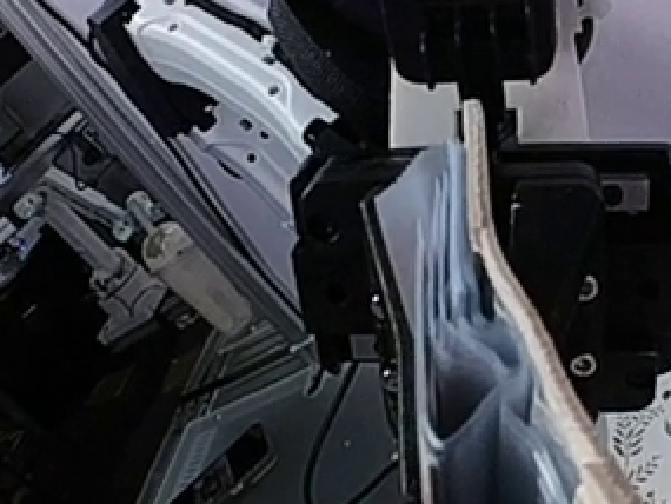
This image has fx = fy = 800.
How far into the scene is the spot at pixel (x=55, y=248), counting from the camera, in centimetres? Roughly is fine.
394 centimetres

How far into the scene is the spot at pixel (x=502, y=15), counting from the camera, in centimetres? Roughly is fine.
16 centimetres

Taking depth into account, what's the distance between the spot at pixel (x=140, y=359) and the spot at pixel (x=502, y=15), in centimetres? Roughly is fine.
386 centimetres

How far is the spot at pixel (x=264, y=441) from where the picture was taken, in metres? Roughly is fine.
0.86 metres

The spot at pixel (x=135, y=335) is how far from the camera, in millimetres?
1458 millimetres

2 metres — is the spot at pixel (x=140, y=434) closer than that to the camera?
No

